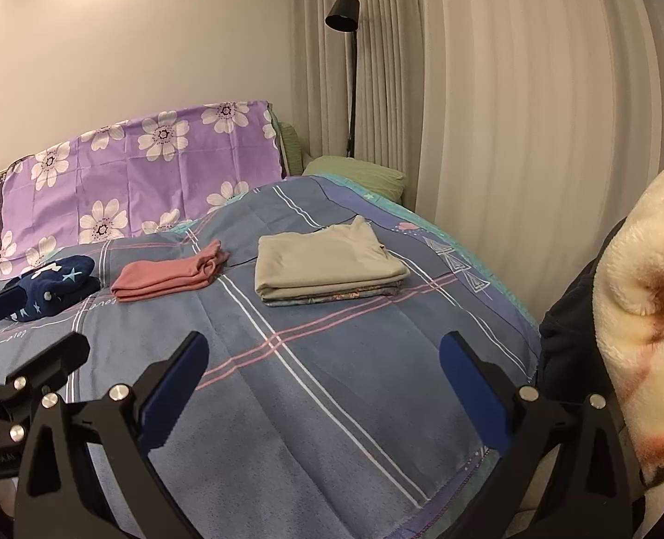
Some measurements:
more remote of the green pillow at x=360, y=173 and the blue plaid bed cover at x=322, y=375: the green pillow
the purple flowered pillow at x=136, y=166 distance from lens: 38 inches
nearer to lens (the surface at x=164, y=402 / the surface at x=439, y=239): the surface at x=164, y=402
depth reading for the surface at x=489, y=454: 9 inches
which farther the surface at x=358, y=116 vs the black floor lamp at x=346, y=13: the surface at x=358, y=116
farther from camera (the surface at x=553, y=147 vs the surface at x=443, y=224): the surface at x=443, y=224
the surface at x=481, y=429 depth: 3 inches
